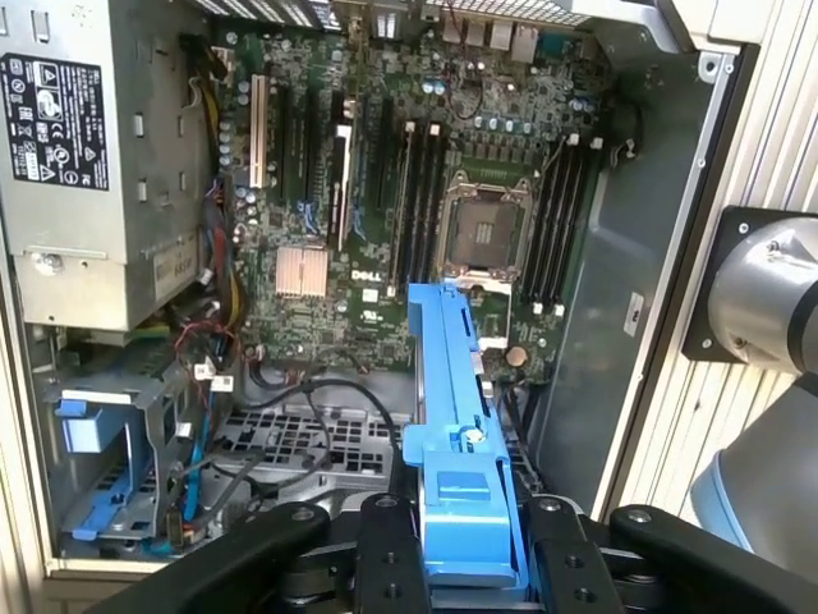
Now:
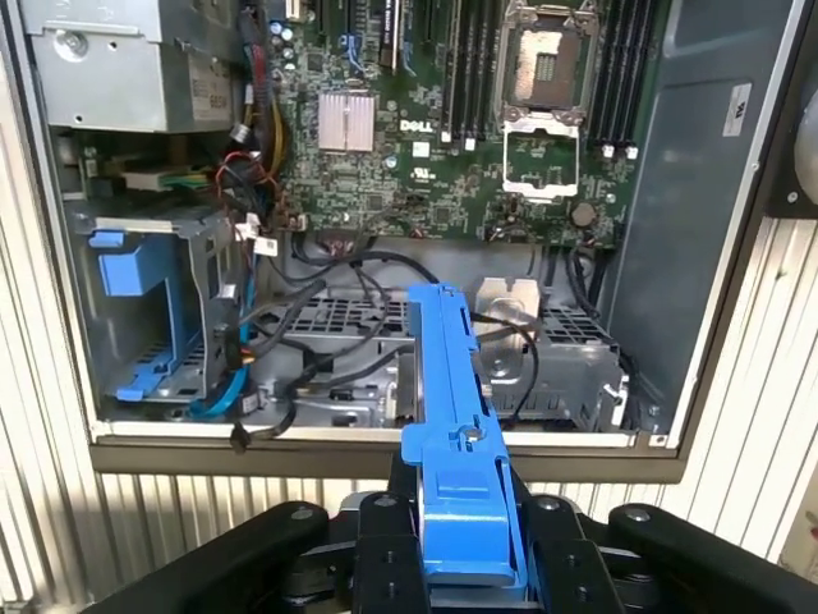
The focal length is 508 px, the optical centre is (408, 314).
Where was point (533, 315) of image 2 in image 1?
hidden
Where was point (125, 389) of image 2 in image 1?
[81, 528]
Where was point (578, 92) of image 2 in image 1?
[513, 255]
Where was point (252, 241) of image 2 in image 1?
[209, 381]
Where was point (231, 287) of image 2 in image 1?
[187, 425]
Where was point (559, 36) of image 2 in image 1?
[496, 208]
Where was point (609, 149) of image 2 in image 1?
[538, 306]
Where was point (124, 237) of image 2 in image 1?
[87, 405]
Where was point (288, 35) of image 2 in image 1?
[251, 198]
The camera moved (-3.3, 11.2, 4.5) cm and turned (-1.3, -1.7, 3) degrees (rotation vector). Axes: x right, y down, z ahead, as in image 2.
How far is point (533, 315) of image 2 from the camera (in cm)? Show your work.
Match in image 1: hidden, so can't triangulate
Estimated depth: about 39.3 cm
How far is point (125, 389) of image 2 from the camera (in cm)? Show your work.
Match in image 1: (81, 528)
Lens distortion: small
Without the rotation = (81, 528) rotated by (1.3, 1.7, -3) degrees = (116, 527)
Parallax in y = 527 - 389 = 138 px
Pixels from centre = 527 - 314 = 213 px
Depth = (focal length * move down - pixels from centre * move ahead) / parallax = (508 * 11.2 - 213 * 4.5) / 138 = (5689.6 - 958.5) / 138 = 4731.1 / 138 = 34.3 cm
